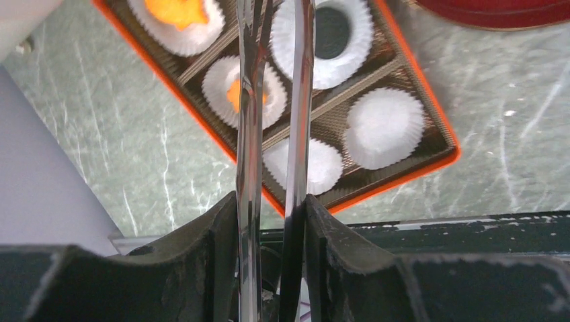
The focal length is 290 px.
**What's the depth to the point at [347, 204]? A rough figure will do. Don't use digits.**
three hundred twenty millimetres

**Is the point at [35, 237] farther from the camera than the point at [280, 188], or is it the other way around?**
the point at [35, 237]

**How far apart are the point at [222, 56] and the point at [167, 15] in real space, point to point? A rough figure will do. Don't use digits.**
seventy millimetres

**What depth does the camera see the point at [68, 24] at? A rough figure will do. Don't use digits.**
three hundred thirty-four millimetres

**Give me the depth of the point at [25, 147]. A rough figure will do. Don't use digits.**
four hundred eleven millimetres

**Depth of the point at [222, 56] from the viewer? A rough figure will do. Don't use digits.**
two hundred eighty-five millimetres

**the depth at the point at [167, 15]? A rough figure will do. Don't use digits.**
two hundred eighty-seven millimetres

